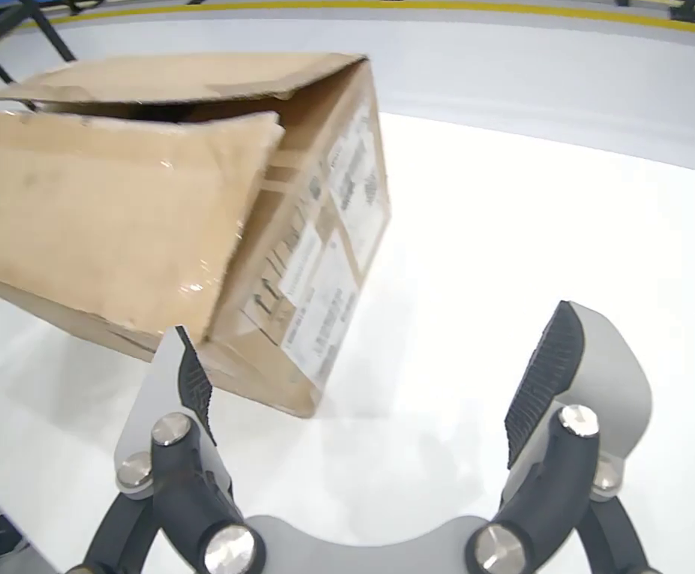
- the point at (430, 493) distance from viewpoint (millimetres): 259
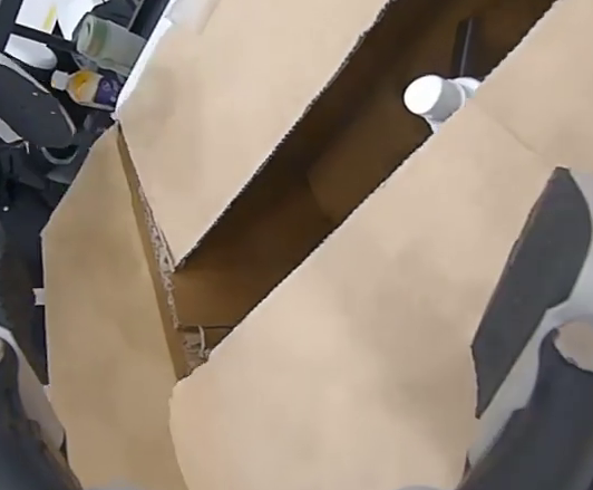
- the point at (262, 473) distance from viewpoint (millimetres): 199
